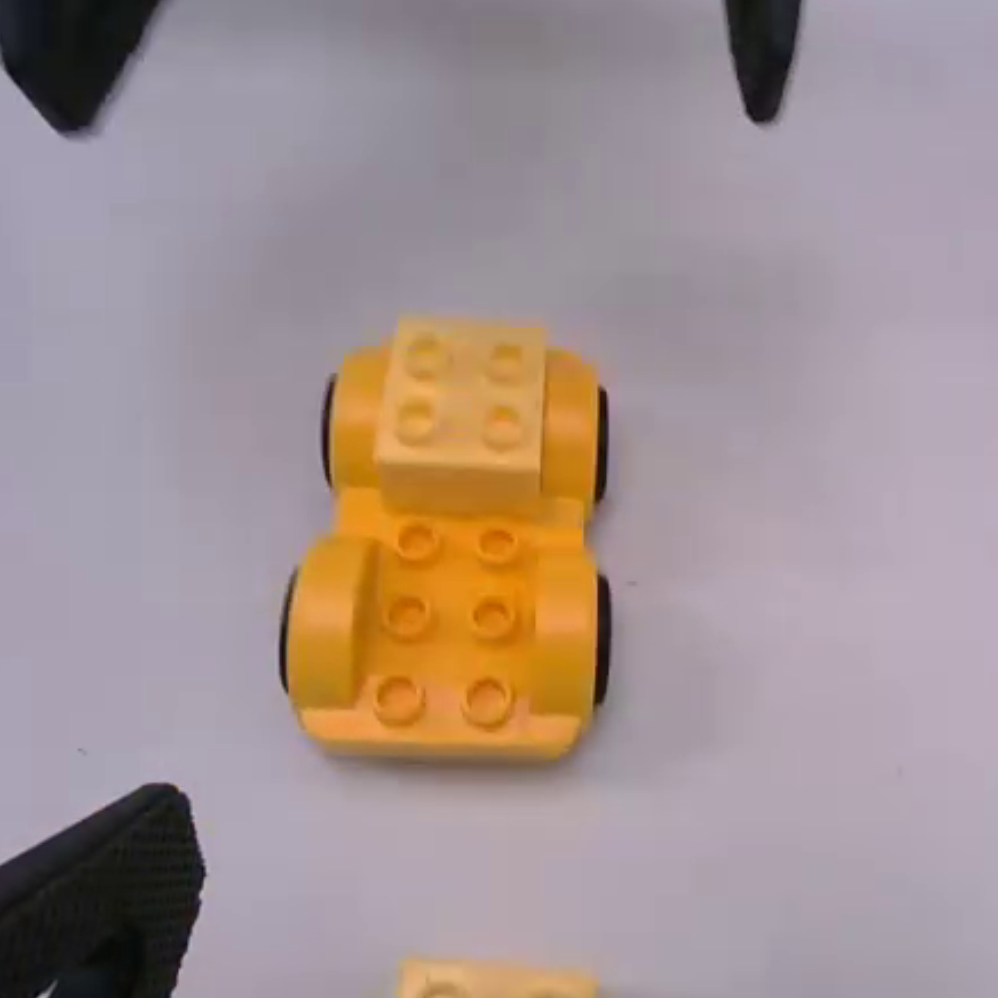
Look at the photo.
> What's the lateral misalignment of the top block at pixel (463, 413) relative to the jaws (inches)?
That's 1.2 inches left.
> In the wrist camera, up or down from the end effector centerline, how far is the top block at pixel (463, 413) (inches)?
The top block at pixel (463, 413) is 0.5 inches up.
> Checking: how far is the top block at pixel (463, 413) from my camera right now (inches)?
Maybe 6.8 inches.
